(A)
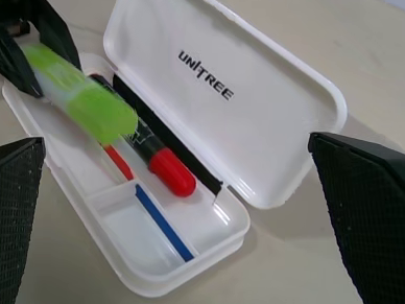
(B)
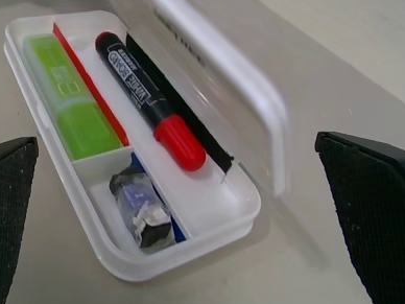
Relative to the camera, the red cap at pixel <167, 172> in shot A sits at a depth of 29.5 cm.
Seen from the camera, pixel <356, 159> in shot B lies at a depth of 9.0 cm.
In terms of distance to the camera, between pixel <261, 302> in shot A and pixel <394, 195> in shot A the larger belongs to pixel <261, 302> in shot A.
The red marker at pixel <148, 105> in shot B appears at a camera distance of 26.9 cm.
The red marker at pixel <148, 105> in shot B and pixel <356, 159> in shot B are 19.3 cm apart.
